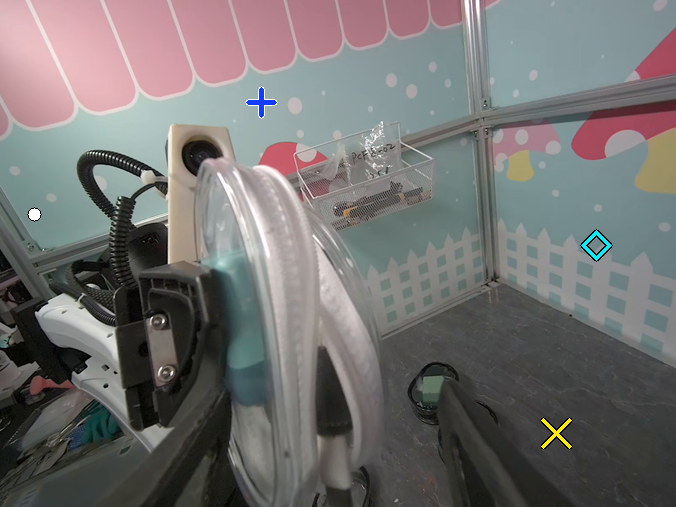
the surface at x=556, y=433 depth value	17.8in
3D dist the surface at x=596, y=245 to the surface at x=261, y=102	29.1in
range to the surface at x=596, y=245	23.2in
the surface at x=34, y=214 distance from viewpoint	20.2in
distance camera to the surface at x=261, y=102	22.8in
